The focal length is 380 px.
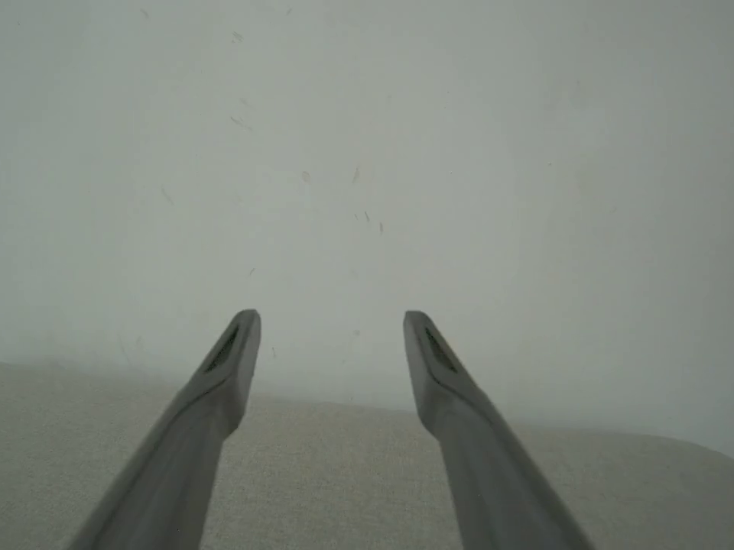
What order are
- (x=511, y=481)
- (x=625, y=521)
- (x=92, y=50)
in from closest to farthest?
(x=511, y=481)
(x=625, y=521)
(x=92, y=50)

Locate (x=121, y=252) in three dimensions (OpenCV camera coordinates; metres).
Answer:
(-0.374, -0.034, 0.542)

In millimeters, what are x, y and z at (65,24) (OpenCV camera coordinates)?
(-402, -337, 452)

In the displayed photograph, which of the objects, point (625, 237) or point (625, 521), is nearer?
point (625, 521)

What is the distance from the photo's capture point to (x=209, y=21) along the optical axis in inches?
17.43

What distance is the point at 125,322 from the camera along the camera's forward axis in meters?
0.579

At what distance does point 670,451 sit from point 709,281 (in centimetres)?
20.9

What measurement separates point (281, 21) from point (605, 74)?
375 millimetres

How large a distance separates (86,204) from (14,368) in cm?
24.8

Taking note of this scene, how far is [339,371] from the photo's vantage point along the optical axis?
1.851ft

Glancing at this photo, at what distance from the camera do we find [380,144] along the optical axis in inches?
18.44

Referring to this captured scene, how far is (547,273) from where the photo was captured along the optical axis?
0.493 meters

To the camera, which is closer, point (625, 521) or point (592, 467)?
point (625, 521)

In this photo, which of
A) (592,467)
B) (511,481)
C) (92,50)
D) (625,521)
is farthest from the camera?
(92,50)

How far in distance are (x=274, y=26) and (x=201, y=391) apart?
0.495m

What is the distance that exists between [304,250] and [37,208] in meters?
0.432

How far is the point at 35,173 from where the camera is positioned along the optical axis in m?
0.515

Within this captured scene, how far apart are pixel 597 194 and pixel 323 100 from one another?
346mm

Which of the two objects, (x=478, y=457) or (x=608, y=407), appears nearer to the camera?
(x=478, y=457)

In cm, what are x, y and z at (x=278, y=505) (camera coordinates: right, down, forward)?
(-7.0, 18.3, 29.2)

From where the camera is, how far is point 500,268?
49.7 cm

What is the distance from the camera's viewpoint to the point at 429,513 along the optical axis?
0.987ft

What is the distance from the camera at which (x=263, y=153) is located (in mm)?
483
